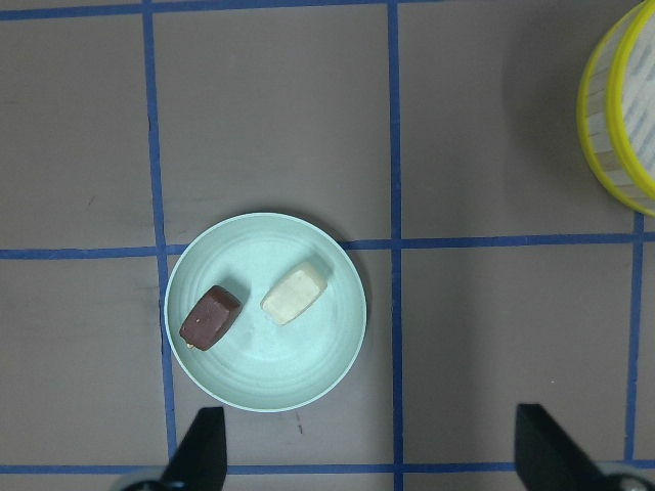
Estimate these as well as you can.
> Pixel column 616, row 48 vs pixel column 76, row 432: is the first one farther from the camera? Return JSON.
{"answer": false}
> quick q: pixel column 521, row 117 under 90 cm from the cam? Return JSON.
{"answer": true}
> What depth does the camera see pixel column 576, row 405 at in centimeters? Return JSON.
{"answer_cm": 49.2}
> camera to pixel column 312, row 189 distance pls
Give it in centimeters. Return JSON.
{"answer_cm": 48.1}
> camera to pixel column 598, row 422 distance pls
Give it in centimeters. Return JSON.
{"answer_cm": 49.2}
> camera to pixel column 301, row 112 distance pls
Give it in centimeters. Return JSON.
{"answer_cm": 47.4}
